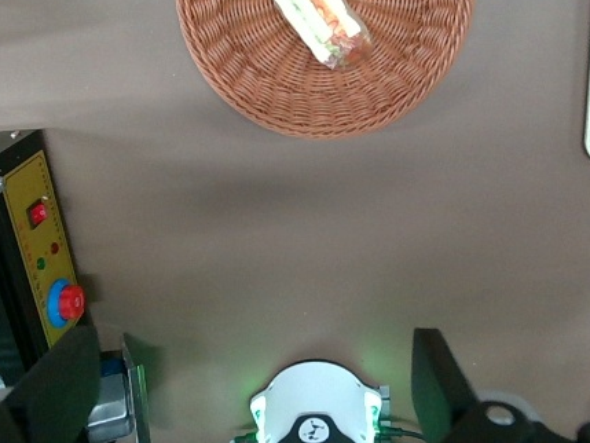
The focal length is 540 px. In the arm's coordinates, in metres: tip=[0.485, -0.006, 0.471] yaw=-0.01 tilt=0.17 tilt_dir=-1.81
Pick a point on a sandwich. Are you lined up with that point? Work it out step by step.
Sandwich: pixel (310, 0)
Where the gripper would land: (301, 78)
Gap right in the picture ≈ 0.011 m
Gap up in the picture ≈ 0.086 m
Picture right, in the arm's axes = (cos(yaw), sin(yaw)) = (cos(-0.01), sin(-0.01)) = (1.000, -0.010)
Picture up, in the arm's axes = (-sin(yaw), cos(yaw)) = (0.010, 1.000)
Move = gap right × picture right + gap up × picture up = 0.011 × (1.000, -0.010) + 0.086 × (0.010, 1.000) = (0.012, 0.086) m
Target = tip + move = (0.485, -0.006) + (0.012, 0.086) = (0.497, 0.080) m
Length of the move = √(0.012² + 0.086²) = 0.087 m
Lined up (within 0.02 m)? 0.087 ≥ 0.02, so no
